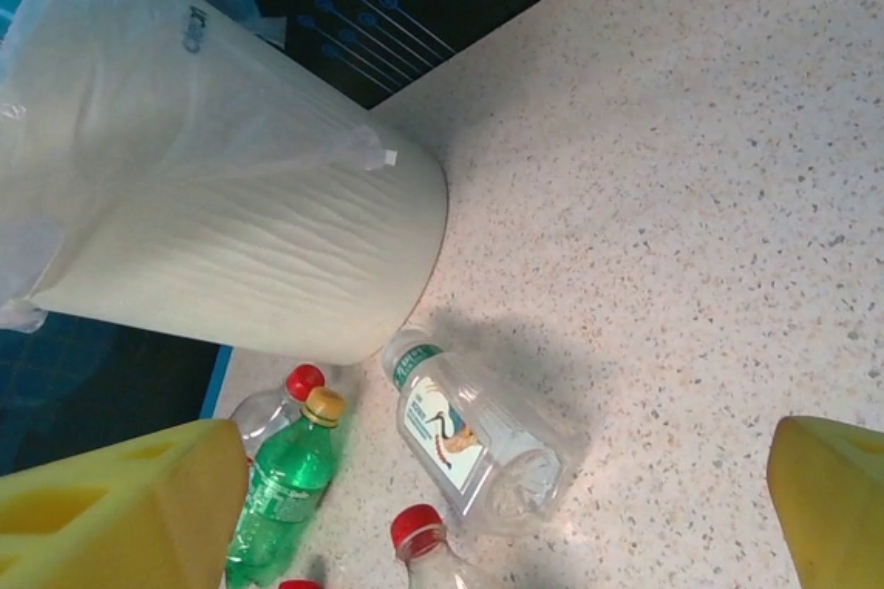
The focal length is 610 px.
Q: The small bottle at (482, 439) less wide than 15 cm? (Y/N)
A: Y
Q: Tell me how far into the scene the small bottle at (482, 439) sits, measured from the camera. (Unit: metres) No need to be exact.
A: 0.30 m
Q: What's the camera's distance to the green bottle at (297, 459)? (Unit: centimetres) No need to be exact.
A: 47 cm
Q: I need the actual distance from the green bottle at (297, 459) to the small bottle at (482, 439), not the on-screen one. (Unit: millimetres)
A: 231 mm
